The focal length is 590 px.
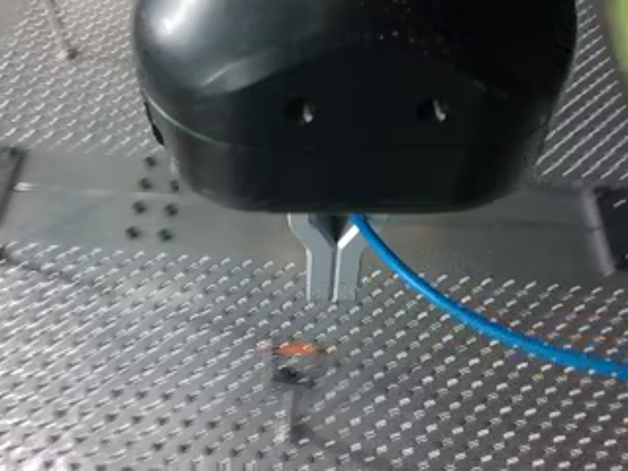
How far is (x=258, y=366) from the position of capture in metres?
0.48

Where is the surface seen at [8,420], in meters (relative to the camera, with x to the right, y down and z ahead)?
(-0.236, 0.143, 0.448)

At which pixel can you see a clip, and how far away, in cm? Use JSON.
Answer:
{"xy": [297, 352], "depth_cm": 49.1}

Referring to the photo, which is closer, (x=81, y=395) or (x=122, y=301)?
(x=81, y=395)

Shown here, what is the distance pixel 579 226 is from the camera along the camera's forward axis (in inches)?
23.46

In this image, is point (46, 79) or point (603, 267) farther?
point (46, 79)

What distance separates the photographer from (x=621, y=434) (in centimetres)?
47.9

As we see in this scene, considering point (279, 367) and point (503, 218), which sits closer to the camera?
point (279, 367)

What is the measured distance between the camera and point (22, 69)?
0.68m

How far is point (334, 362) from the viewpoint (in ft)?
1.60

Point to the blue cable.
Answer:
(503, 340)

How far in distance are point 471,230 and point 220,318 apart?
0.842 ft

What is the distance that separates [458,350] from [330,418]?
0.13 m

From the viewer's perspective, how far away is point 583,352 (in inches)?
20.26

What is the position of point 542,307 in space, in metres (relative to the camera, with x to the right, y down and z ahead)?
(0.203, 0.064, 0.541)

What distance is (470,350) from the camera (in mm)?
512

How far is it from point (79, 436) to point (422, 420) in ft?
0.88

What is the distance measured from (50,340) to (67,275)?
0.07 meters

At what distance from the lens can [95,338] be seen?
1.626 ft
